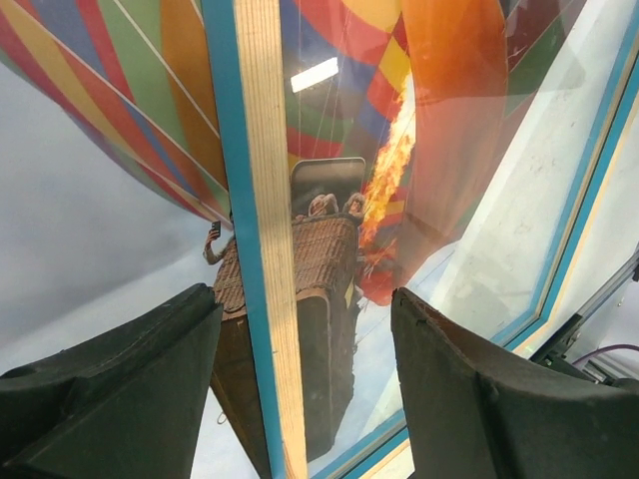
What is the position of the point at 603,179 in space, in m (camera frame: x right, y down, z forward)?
(0.249, -0.053, 0.377)

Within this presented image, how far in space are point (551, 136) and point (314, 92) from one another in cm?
21.8

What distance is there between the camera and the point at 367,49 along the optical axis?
171 mm

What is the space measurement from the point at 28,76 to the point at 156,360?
0.079 m

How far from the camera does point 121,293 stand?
0.495 ft

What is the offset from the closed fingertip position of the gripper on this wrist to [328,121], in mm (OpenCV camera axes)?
(10, -66, 25)

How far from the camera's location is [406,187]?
8.92 inches

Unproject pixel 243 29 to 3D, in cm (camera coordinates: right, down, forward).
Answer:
(-2.3, -6.2, 12.8)

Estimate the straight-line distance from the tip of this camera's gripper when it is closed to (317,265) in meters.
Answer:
0.061

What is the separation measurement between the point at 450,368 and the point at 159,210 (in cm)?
10.8

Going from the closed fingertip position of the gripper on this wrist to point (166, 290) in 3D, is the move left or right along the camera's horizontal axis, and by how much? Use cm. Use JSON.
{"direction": "left", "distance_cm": 5.2}

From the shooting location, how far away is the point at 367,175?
20.4 cm

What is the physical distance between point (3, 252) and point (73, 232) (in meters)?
0.019

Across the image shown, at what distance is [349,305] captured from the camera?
0.243 metres

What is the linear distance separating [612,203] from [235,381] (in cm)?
45.5

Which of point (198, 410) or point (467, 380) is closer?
point (467, 380)

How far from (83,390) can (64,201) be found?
0.261 feet

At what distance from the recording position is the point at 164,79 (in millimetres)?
128

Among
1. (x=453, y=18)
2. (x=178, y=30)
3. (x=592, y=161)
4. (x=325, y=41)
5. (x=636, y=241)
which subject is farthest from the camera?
(x=636, y=241)

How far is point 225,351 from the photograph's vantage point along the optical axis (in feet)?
0.646

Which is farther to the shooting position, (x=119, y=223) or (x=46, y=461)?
(x=119, y=223)

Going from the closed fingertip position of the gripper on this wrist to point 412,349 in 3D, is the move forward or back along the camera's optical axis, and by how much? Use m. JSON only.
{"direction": "back", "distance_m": 0.035}

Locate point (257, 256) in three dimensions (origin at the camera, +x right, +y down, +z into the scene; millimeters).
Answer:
(-25, 7, 170)

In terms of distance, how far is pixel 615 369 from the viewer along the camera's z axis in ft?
2.328

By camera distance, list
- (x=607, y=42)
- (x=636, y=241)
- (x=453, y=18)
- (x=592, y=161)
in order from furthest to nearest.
(x=636, y=241), (x=592, y=161), (x=607, y=42), (x=453, y=18)

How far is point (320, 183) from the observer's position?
0.613 feet

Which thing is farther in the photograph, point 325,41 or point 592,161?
point 592,161
